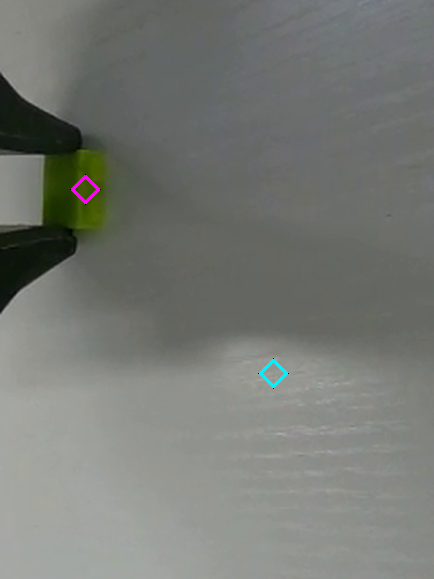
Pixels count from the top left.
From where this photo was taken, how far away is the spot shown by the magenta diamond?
13.7 centimetres

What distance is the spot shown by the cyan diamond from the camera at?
12.5 centimetres

